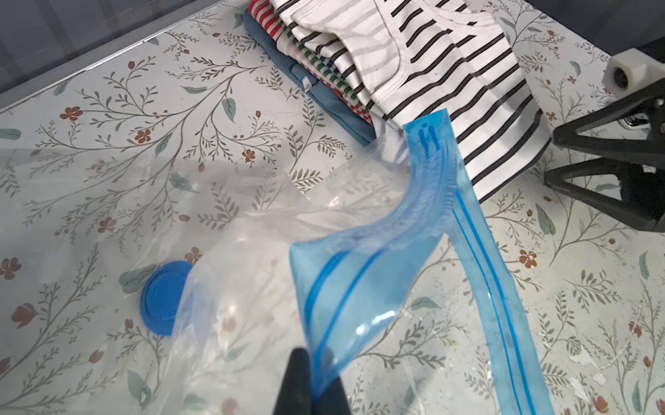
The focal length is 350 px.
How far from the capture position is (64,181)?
0.295 meters

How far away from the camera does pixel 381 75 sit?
327mm

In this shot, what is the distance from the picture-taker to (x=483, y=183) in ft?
1.065

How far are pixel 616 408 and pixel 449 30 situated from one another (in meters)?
0.353

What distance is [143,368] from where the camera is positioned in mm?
256

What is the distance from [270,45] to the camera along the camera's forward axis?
0.391 m

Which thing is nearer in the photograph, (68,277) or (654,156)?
(654,156)

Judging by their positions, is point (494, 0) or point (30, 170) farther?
point (494, 0)

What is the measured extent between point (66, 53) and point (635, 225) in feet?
1.887

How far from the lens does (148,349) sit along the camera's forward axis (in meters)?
0.261

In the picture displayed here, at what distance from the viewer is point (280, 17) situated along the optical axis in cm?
31.4

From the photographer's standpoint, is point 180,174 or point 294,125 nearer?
point 180,174

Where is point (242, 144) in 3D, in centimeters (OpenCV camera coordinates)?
(-9.2, -6.2, 34.5)

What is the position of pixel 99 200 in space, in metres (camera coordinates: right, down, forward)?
(-0.207, -0.006, 0.295)

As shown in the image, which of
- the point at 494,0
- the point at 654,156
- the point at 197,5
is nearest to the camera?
the point at 654,156

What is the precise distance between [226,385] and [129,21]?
39.5 cm

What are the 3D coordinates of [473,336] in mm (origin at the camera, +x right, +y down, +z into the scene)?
(118, 100, 316)

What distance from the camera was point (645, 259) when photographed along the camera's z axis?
0.380 metres

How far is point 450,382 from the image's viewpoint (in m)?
0.298

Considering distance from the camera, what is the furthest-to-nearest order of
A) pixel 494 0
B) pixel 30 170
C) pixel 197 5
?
pixel 494 0
pixel 197 5
pixel 30 170

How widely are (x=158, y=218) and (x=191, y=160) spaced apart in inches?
2.41

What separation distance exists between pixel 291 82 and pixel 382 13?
0.398 ft

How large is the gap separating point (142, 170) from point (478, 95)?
0.332 metres
